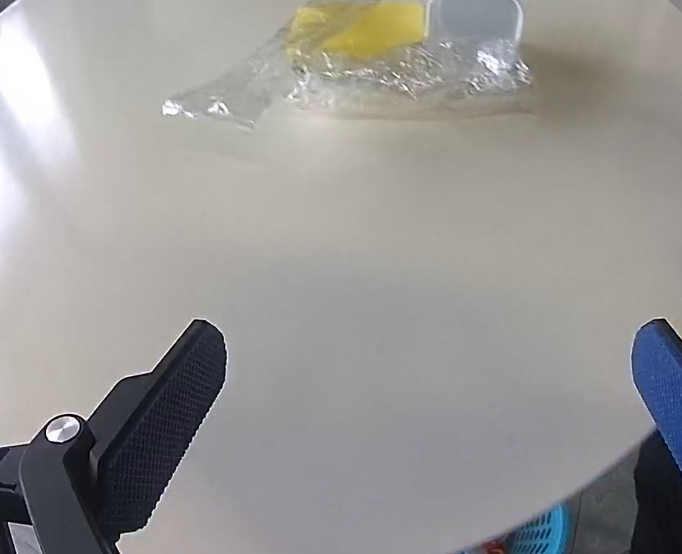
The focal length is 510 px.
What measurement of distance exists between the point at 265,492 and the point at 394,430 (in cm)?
5.7

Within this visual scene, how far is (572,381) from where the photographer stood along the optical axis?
0.645 feet

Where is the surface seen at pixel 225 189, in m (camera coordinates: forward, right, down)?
(0.272, -0.064, -0.046)

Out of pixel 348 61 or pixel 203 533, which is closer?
pixel 203 533

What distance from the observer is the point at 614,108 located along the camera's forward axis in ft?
0.941

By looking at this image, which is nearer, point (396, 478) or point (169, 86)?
point (396, 478)

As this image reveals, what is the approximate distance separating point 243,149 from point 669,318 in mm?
248

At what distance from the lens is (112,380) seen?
0.705 ft

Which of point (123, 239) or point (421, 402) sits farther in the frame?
point (123, 239)

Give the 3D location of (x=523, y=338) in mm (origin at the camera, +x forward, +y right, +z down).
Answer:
(209, 78, 28)

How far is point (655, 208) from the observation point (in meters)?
0.240

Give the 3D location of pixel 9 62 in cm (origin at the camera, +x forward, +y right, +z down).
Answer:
(38.4, -33.2, -18.4)

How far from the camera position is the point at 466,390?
200 mm

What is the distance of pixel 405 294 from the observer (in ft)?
0.747

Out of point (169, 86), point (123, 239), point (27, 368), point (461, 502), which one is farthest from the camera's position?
point (169, 86)

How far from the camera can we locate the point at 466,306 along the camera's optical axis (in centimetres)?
22.1

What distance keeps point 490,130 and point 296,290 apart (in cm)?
15.0

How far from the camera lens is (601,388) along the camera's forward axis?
193 mm

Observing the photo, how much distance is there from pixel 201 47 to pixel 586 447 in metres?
0.368

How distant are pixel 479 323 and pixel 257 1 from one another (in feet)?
1.132

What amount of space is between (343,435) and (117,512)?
5.04 inches

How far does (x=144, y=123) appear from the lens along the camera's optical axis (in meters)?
0.311

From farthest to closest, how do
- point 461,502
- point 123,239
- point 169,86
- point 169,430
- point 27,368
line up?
point 169,86, point 123,239, point 27,368, point 461,502, point 169,430
